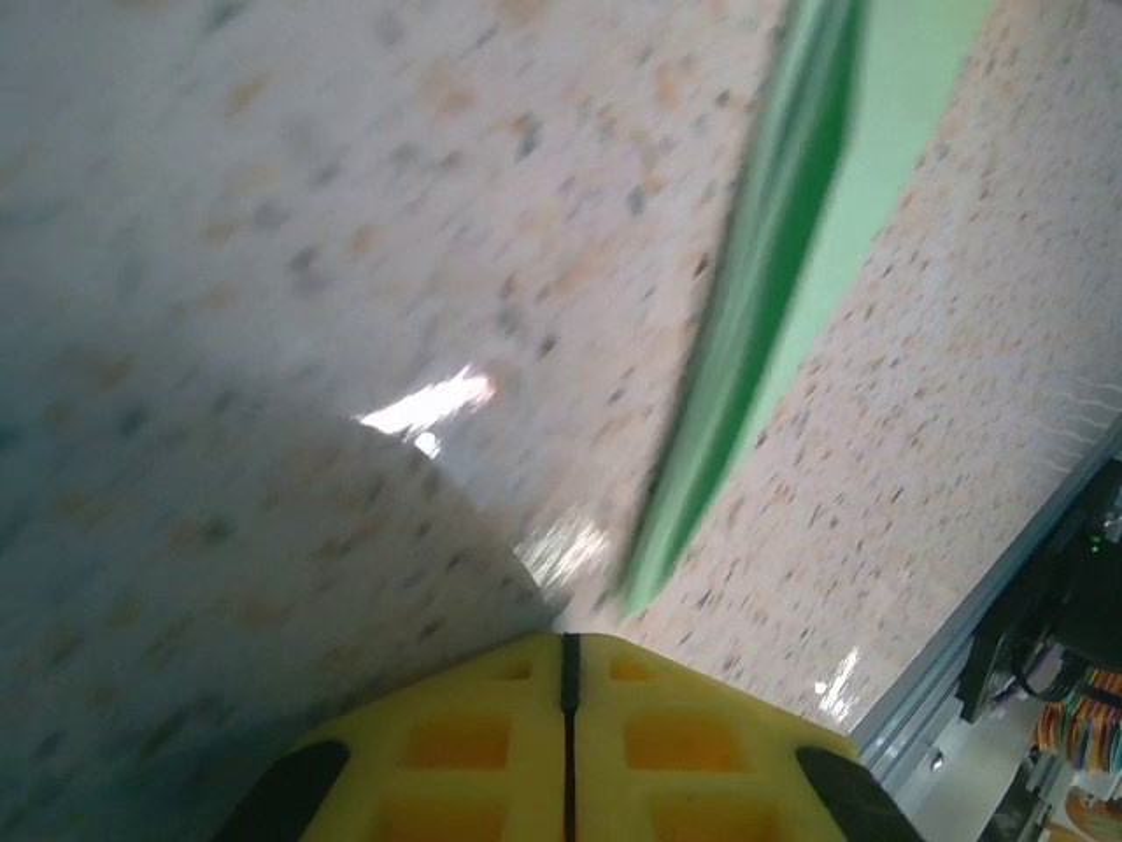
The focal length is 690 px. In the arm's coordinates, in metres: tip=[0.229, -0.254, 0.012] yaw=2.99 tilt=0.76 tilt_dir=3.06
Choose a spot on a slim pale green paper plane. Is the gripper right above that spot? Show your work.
Slim pale green paper plane: at (866, 69)
Where the gripper would land: (553, 657)
Offset right in the picture ≈ 0.058 m
Offset up in the picture ≈ 0.076 m
Picture right, in the arm's axes = (cos(yaw), sin(yaw)) = (cos(2.99), sin(2.99)) = (-0.989, 0.151)
Picture up, in the arm's axes = (-sin(yaw), cos(yaw)) = (-0.151, -0.989)
Move = offset right × picture right + offset up × picture up = 0.058 × (-0.989, 0.151) + 0.076 × (-0.151, -0.989) = (-0.069, -0.066) m
New position = tip + move = (0.229, -0.254) + (-0.069, -0.066) = (0.160, -0.320) m
Length of the move = √((-0.069)² + (-0.066)²) = 0.095 m
Lined up (within 0.02 m)? 0.095 ≥ 0.02, so no
